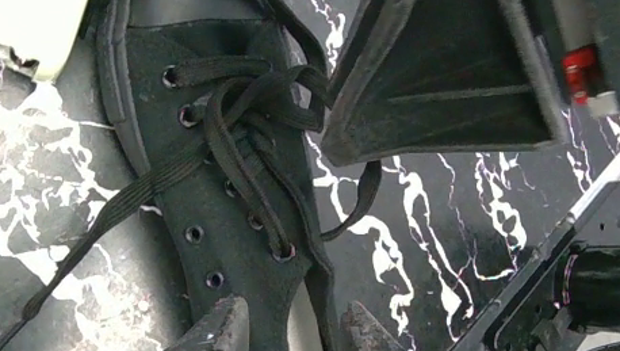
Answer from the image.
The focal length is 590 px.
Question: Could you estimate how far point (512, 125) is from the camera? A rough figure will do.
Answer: 18 cm

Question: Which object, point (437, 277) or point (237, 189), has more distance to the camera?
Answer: Point (437, 277)

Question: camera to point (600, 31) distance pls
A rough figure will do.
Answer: 14 cm

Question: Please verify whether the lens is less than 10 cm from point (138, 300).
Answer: Nope

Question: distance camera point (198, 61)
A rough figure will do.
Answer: 24 cm

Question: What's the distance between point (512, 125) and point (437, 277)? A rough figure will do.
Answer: 20 cm

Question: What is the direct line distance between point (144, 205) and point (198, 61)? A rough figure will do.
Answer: 7 cm

